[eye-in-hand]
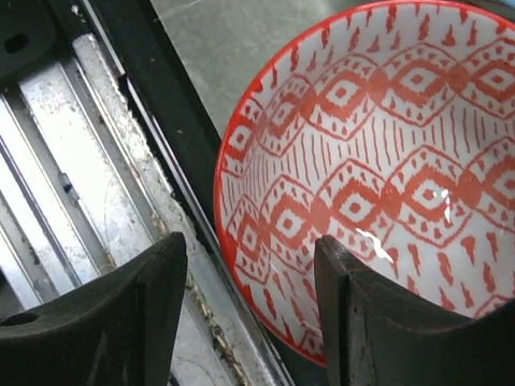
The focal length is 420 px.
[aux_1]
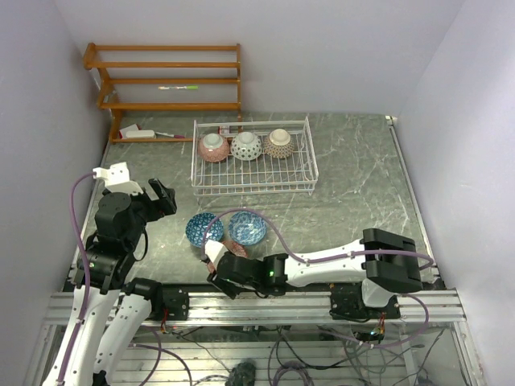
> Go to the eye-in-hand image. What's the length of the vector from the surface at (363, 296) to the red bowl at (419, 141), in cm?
10.0 cm.
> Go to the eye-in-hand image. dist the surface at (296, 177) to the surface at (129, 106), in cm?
8.0 cm.
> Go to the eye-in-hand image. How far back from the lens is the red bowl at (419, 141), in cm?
16.8 cm.
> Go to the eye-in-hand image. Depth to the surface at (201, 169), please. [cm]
19.6 cm.
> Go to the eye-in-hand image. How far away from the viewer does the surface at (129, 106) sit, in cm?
18.5 cm.
